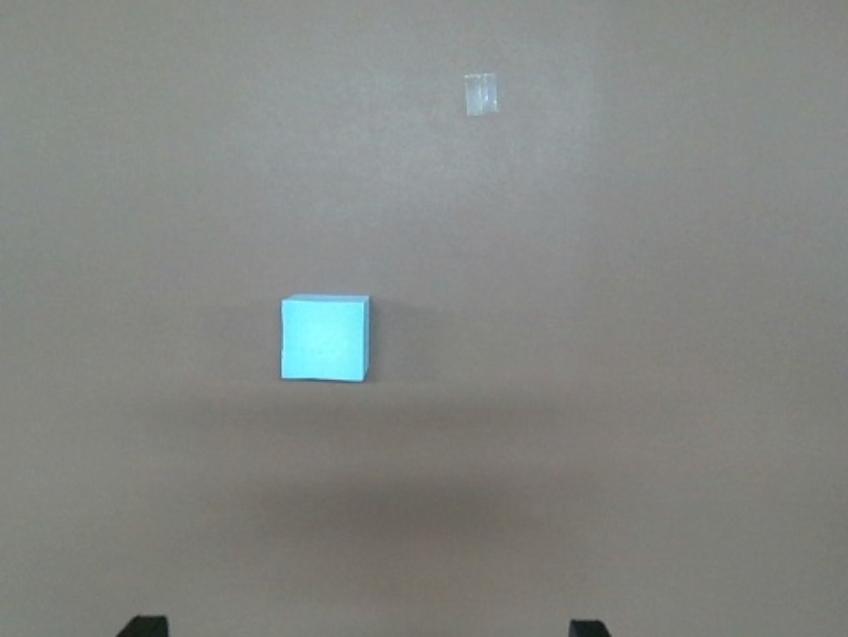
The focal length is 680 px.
Q: In the real world, how wide is the blue block?
A: about 6.6 cm
Q: The blue block — depth?
A: about 52.2 cm
